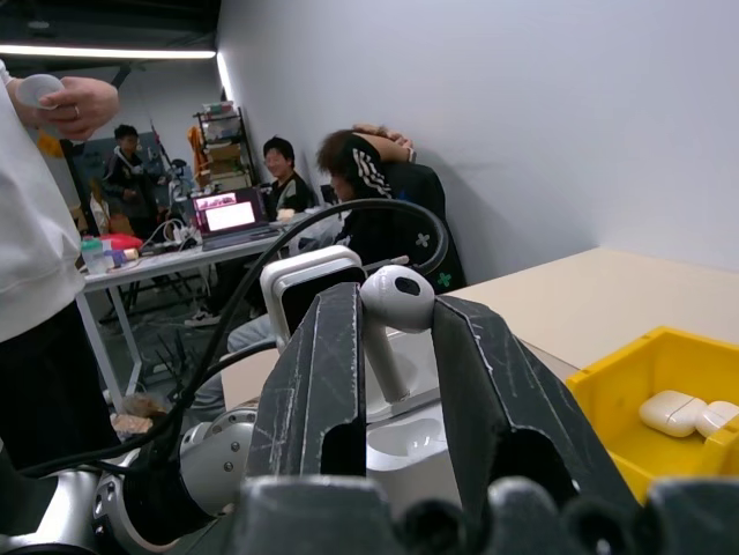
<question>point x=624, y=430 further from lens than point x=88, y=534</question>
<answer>yes</answer>
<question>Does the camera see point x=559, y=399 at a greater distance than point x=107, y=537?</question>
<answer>no</answer>
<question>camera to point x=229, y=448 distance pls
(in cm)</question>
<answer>25.9 cm</answer>
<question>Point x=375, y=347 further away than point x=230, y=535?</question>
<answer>yes</answer>
